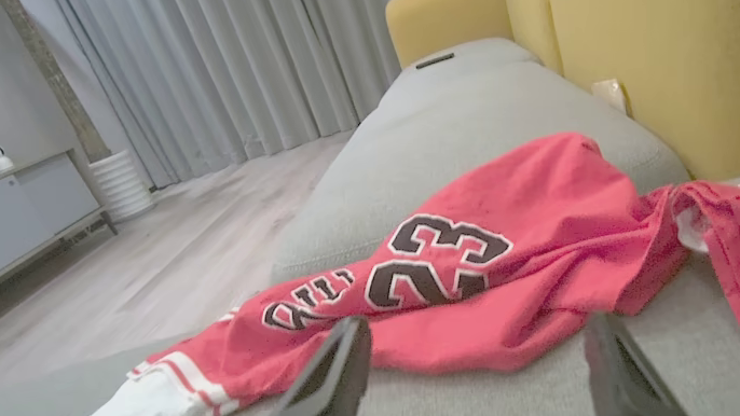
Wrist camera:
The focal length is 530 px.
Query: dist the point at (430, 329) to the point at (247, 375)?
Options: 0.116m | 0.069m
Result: 0.116m
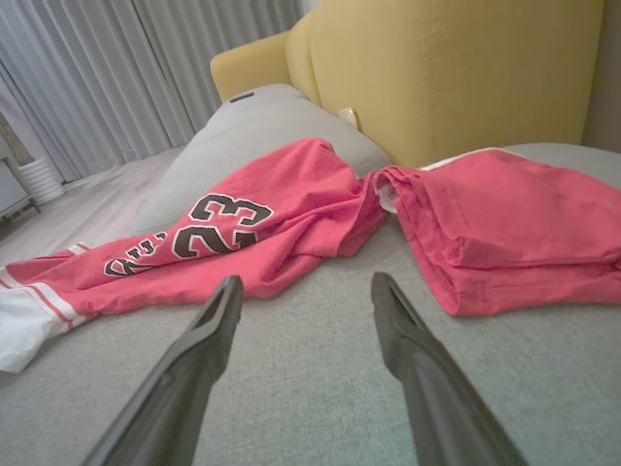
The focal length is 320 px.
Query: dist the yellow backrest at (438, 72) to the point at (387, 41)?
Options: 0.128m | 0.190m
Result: 0.128m
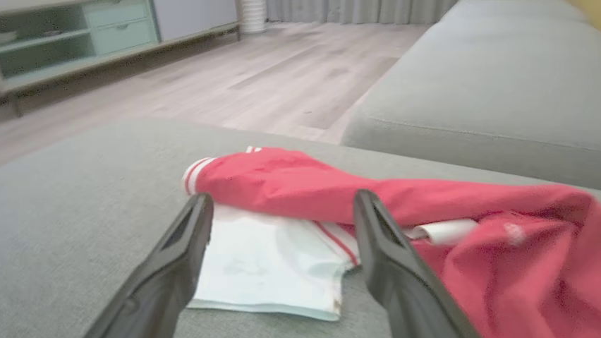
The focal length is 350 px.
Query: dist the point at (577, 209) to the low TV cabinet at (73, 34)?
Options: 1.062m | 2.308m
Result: 2.308m
